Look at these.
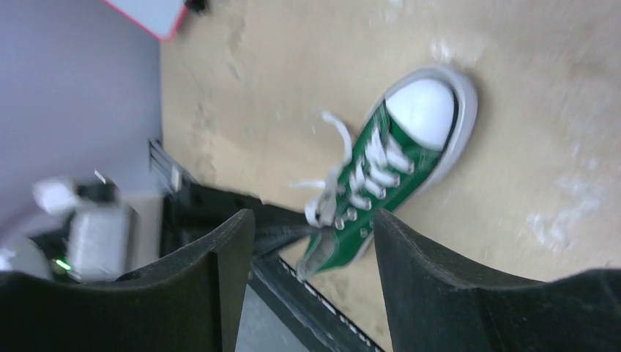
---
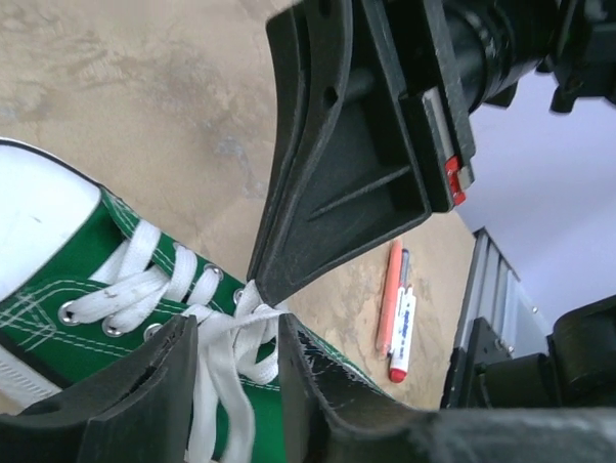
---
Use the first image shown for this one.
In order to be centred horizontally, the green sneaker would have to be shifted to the left.
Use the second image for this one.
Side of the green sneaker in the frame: left.
